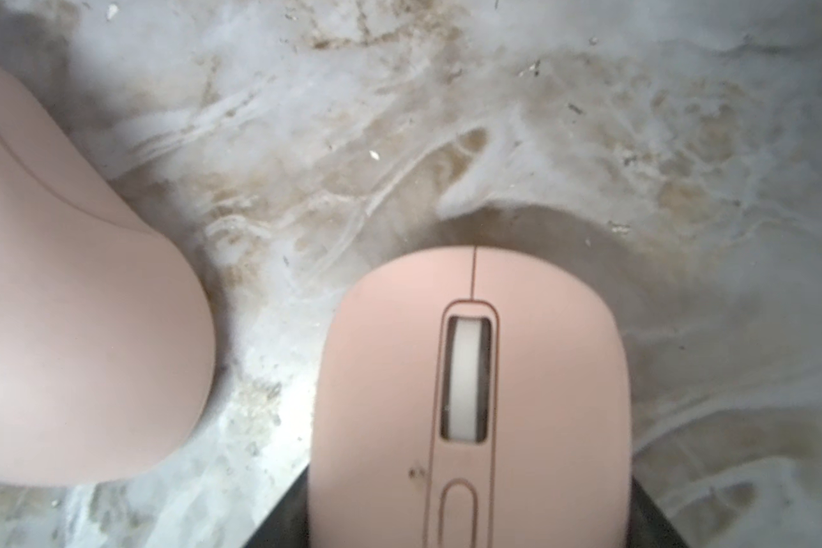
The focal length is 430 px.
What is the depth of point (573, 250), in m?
0.097
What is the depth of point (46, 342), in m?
0.081
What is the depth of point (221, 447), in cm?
10.7
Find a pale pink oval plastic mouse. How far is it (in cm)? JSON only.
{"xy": [37, 326], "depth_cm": 8.1}
